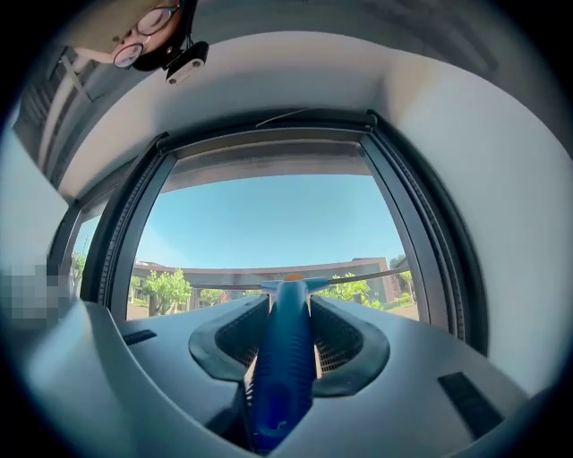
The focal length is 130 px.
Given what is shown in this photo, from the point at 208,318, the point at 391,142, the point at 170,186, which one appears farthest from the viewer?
the point at 170,186

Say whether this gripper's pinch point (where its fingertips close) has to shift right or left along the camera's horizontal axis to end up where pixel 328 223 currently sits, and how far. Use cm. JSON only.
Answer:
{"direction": "right", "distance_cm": 14.3}

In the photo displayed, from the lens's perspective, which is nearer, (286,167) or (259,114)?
(259,114)

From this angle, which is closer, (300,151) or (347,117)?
(347,117)

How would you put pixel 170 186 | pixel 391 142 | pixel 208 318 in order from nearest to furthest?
pixel 208 318 < pixel 391 142 < pixel 170 186

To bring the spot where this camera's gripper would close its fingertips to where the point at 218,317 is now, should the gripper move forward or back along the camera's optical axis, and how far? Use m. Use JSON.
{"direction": "back", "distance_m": 0.047}

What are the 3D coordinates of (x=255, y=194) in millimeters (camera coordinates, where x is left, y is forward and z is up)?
(130, 502, 140)

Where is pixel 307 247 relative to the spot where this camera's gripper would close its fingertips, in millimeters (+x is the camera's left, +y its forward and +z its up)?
(-67, 336, -2)

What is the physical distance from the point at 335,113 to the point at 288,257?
519 mm

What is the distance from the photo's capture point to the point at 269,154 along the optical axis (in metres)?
0.52

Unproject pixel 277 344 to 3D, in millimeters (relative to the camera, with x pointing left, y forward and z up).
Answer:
(8, 69, -70)

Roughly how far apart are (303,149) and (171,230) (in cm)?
63.9

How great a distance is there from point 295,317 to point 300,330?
0.01 meters

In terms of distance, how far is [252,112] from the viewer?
36.5 centimetres

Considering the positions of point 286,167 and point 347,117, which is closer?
point 347,117

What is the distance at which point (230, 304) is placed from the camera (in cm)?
7.7

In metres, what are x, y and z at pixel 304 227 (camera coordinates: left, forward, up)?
(-0.053, 0.463, 0.011)

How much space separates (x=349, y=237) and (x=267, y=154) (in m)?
0.47

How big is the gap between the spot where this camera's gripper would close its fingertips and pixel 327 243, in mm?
362

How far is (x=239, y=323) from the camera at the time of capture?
0.203ft

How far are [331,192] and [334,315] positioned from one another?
0.49 meters

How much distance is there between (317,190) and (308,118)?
0.26 meters

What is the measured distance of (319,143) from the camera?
0.48 m

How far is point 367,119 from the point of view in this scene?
14.22 inches

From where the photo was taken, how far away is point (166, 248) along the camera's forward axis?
42.7 cm

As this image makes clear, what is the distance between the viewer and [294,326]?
81 millimetres

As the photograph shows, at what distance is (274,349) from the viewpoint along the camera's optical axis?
6.6 cm
